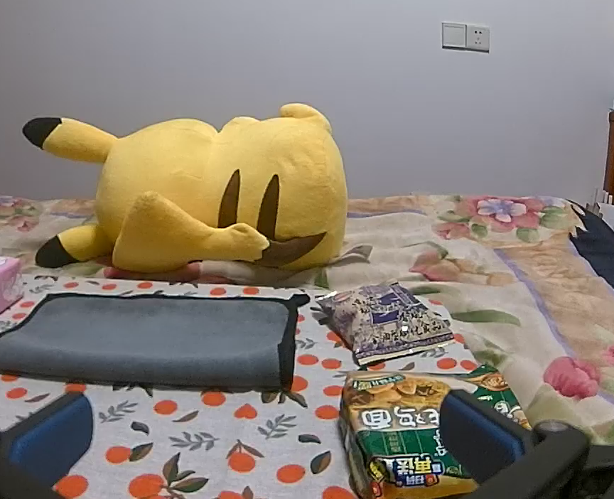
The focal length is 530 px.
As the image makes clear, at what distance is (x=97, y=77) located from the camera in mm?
1702

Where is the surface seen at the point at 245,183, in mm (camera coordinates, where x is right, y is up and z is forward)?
(-85, 93, 725)

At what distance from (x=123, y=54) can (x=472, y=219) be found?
132.8 cm

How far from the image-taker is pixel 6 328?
0.523 m

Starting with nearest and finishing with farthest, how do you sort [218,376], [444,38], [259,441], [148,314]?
[259,441]
[218,376]
[148,314]
[444,38]

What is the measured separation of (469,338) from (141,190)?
472 millimetres

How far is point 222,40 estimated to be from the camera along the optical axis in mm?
1659

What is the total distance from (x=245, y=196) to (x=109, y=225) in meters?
0.211

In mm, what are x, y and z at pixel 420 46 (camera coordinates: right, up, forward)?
(385, 678, 1645)

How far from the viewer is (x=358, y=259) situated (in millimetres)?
812

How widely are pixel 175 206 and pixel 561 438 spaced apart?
622 millimetres

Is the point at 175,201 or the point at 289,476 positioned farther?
the point at 175,201

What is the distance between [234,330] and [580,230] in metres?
0.736

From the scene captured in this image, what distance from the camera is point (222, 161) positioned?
2.433ft

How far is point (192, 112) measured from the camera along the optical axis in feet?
5.703

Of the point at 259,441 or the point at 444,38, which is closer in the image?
the point at 259,441

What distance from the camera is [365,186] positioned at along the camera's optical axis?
5.913 ft

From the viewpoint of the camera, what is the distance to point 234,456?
0.362 m

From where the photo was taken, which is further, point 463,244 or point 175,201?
point 463,244

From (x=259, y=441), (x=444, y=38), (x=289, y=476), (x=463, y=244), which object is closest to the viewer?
(x=289, y=476)

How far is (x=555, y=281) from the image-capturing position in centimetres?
74.6

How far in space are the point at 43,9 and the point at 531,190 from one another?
189.3cm

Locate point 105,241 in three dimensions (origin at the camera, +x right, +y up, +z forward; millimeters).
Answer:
(-324, 15, 807)
